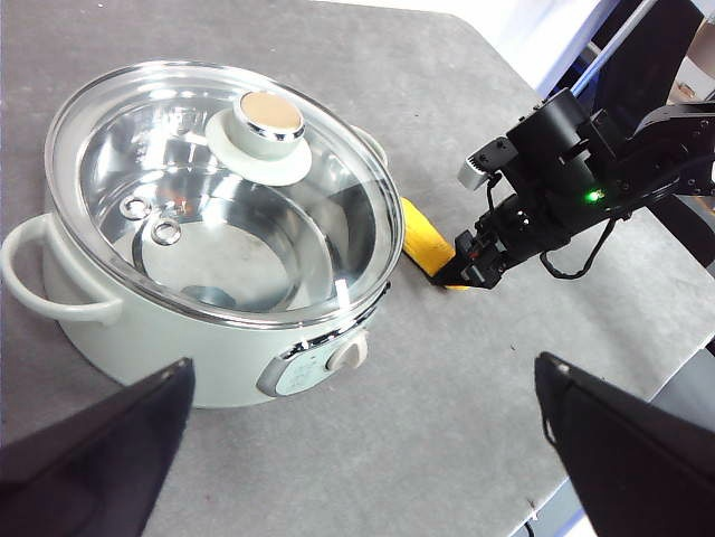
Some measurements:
Operator: The corn is how far from the camera, in meters? Leave out the unit.
Robot: 0.556
Operator: If the gripper moves 0.09 m in the direction it points, is it still short of the pot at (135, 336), or not? True or false?
Robot: true
Operator: The lid closer than 0.6 m to the fingertips? True or false?
Robot: true
Operator: Within 0.04 m, is the end effector aimed at the corn? True or false?
Robot: false
Operator: How far should you strafe to line up with the pot, in meters? Leave out the unit. Count left as positive.
Robot: 0.134
